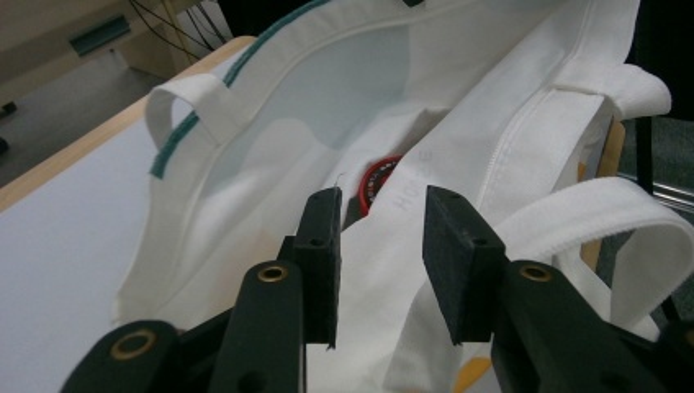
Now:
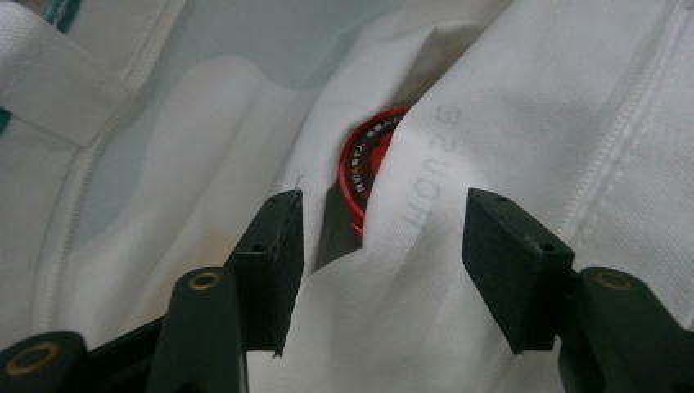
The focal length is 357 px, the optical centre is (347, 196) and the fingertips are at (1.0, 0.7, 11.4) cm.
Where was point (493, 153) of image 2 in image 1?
[449, 173]
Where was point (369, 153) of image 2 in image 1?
[380, 179]
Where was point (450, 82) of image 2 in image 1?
[427, 138]
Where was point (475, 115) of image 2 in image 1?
[439, 154]
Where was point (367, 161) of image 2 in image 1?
[379, 183]
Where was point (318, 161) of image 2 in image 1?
[349, 175]
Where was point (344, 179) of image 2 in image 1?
[362, 193]
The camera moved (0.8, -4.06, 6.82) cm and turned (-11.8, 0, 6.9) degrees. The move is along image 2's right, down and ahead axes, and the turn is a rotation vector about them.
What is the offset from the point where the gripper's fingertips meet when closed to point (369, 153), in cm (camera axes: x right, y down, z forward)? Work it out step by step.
In image 1: (380, 179)
Lens distortion: small
With the camera's turn undone = (380, 179) rotated by (11.8, 0, -6.9) degrees = (374, 100)
Parallax in y = 100 - 153 = -53 px
Pixels from centre = 100 - 196 = -96 px
Depth = (focal length · move down - pixels from centre · move ahead) / parallax = (357 · (-4.06) - (-96) · 6.82) / (-53) = (-1449.42 - (-654.72)) / (-53) = -794.7 / (-53) = 15.0 cm
Right of the camera = (x - centre x) · depth / focal length = (369 - 347) · 15.0 / 357 = 0.9 cm
Down from the camera = (y - centre y) · depth / focal length = (153 - 196) · 15.0 / 357 = -1.8 cm
From the fingertips = (right, down, depth) - fingertips = (0.9, -1.8, 15.0) - (1.0, 0.7, 11.4) = (-0.1, -2.5, 3.6) cm
Between the fingers? no
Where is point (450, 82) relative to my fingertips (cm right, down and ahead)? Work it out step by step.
In image 1: (427, 138)
Lens distortion: small
With the camera's turn undone = (427, 138) rotated by (11.8, 0, -6.9) degrees = (419, 49)
Parallax in y = 49 - 82 = -33 px
Pixels from centre = 49 - 196 = -147 px
Depth = (focal length · move down - pixels from centre · move ahead) / parallax = (357 · (-4.06) - (-147) · 6.82) / (-33) = (-1449.42 - (-1002.54)) / (-33) = -446.88 / (-33) = 13.5 cm
Right of the camera = (x - centre x) · depth / focal length = (450 - 347) · 13.5 / 357 = 3.9 cm
Down from the camera = (y - centre y) · depth / focal length = (82 - 196) · 13.5 / 357 = -4.3 cm
From the fingertips = (right, down, depth) - fingertips = (3.9, -4.3, 13.5) - (1.0, 0.7, 11.4) = (2.9, -5.0, 2.1) cm
Between the fingers? no
